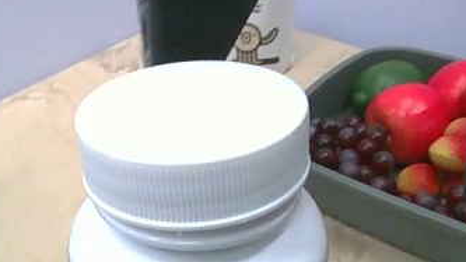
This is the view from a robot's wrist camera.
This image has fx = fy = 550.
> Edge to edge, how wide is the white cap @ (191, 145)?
It measures about 3.5cm.
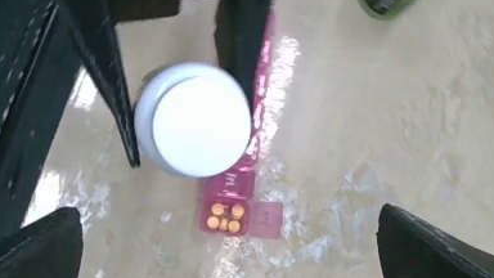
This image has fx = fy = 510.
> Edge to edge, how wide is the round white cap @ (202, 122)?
It measures about 3.8cm.
